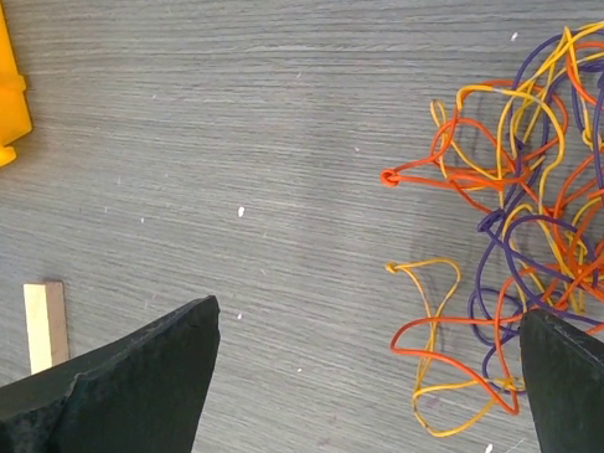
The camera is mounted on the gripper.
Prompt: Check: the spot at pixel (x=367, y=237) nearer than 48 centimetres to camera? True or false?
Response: True

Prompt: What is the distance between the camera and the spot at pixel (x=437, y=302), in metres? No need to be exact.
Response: Around 0.26 metres.

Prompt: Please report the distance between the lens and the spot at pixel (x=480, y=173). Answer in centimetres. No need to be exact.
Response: 24 centimetres or so.

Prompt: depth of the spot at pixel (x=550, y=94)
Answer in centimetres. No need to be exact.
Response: That's 22 centimetres.

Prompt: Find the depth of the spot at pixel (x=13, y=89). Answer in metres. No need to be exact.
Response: Looks like 0.41 metres.

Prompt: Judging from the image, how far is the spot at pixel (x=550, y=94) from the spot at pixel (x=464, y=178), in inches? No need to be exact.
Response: Looks like 2 inches.

